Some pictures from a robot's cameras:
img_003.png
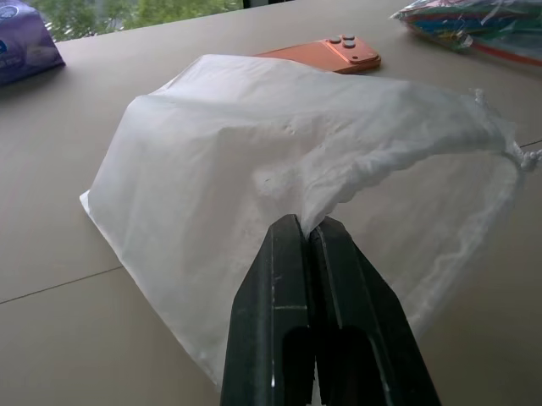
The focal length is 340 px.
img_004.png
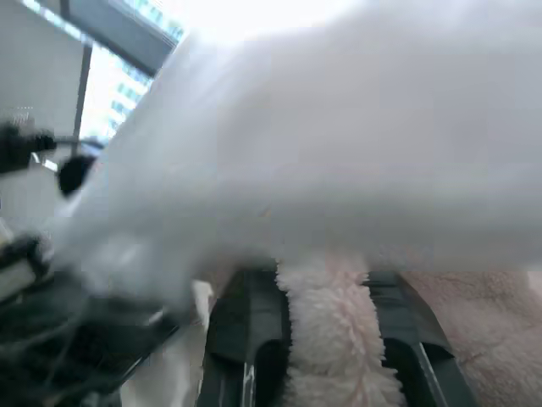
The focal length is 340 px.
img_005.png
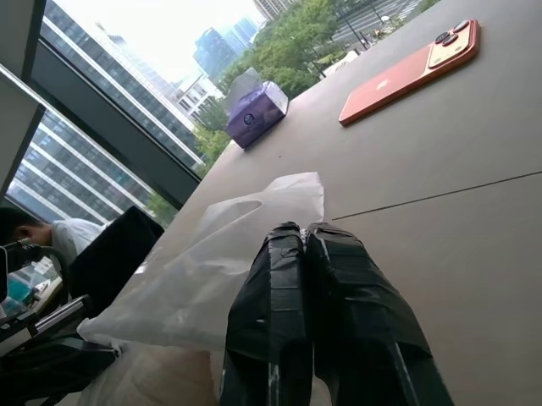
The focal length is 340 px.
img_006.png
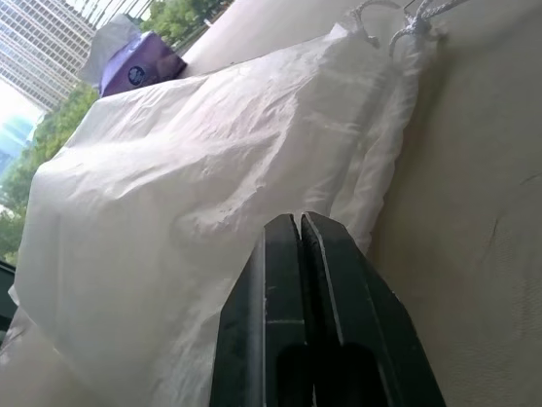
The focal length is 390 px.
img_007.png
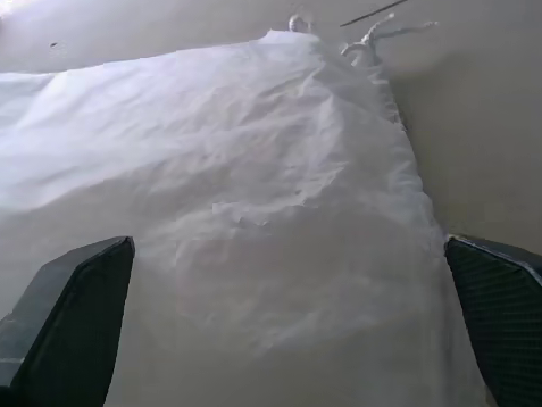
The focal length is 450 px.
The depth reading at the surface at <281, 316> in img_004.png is 60 mm.
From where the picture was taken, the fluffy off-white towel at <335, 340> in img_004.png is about 57 mm away.
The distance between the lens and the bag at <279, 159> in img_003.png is 127 mm.
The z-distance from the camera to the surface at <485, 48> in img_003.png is 370 mm.
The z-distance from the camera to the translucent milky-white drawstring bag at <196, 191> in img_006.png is 138 mm.
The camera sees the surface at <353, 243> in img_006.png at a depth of 83 mm.
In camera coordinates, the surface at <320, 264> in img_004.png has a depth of 66 mm.
